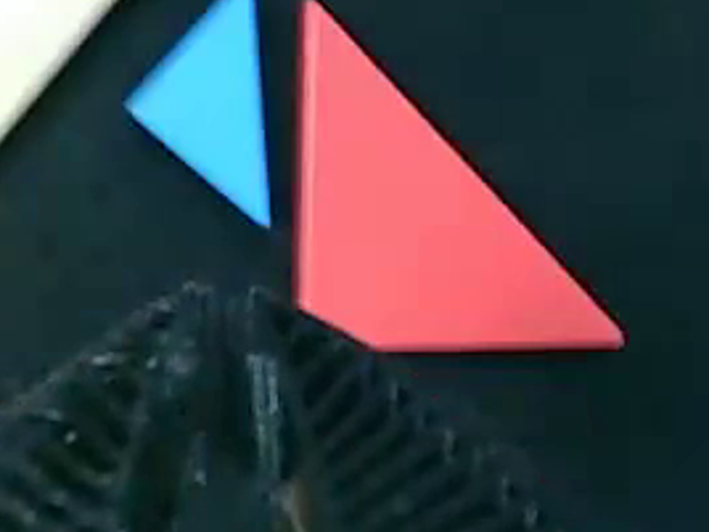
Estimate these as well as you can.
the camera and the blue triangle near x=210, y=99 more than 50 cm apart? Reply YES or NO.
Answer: NO
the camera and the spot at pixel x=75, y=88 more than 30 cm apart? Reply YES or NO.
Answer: NO
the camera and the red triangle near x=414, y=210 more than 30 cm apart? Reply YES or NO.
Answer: NO
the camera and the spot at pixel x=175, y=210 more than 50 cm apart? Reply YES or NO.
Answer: NO
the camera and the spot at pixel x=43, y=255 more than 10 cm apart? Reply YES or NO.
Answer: YES
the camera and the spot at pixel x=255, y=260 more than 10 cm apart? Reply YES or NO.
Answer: YES
